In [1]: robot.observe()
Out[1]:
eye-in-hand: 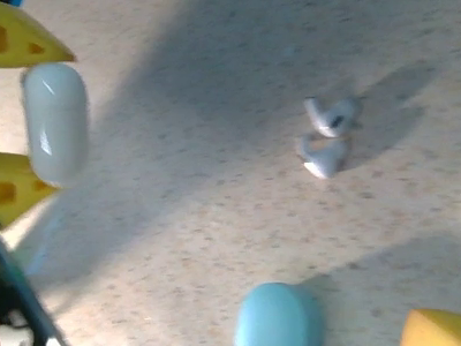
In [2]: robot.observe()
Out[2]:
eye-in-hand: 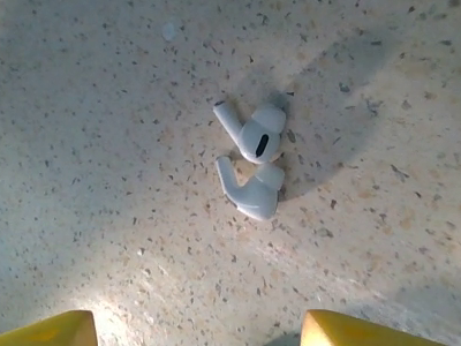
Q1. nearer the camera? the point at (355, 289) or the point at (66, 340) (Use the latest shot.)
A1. That would be the point at (66, 340).

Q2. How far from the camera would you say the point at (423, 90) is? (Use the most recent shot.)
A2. It's 0.148 m away.

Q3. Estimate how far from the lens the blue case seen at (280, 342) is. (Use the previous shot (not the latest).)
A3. Maybe 0.224 m.

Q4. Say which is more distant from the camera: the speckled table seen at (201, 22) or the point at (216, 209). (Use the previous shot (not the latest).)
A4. The farther one is the speckled table seen at (201, 22).

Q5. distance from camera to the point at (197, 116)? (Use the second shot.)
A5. The camera is 0.196 m from the point at (197, 116).

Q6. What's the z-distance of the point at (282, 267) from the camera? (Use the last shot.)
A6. Roughly 0.187 m from the viewpoint.

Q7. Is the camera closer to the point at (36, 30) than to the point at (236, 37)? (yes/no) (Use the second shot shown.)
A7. no

